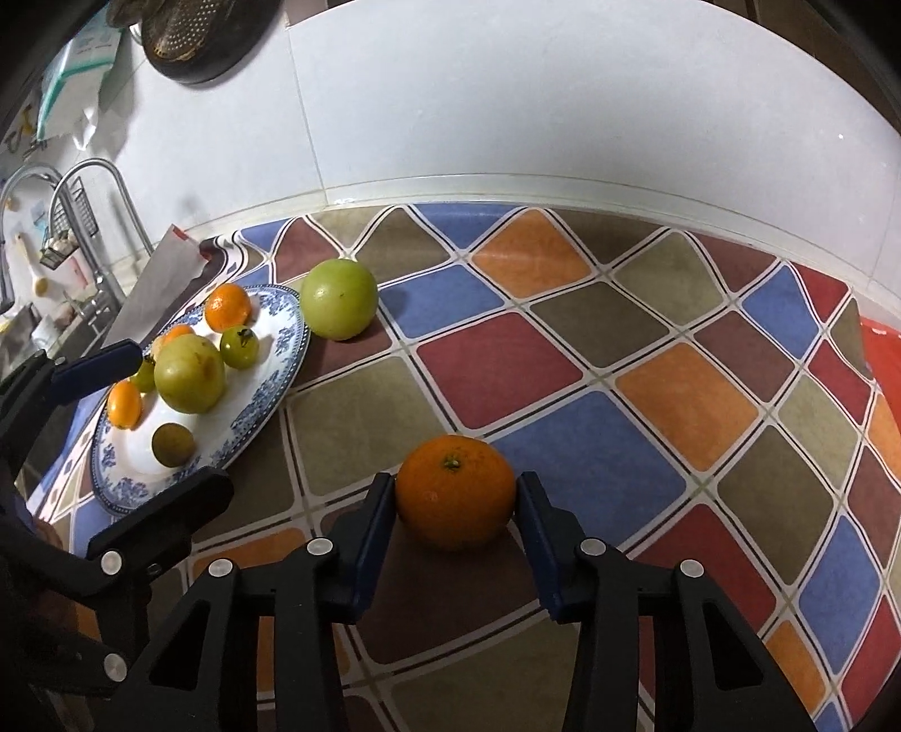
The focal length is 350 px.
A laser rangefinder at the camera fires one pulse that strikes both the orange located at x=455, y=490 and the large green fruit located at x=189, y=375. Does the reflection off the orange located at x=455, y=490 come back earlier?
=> yes
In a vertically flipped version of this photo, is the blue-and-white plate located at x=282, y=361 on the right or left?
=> left
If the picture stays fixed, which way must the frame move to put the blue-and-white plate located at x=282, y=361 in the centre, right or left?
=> left
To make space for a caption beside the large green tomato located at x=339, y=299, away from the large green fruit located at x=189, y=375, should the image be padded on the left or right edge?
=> right
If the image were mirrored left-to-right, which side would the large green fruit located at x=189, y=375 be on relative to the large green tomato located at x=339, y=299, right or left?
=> right
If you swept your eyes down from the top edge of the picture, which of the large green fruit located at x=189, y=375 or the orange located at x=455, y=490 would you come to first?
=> the large green fruit
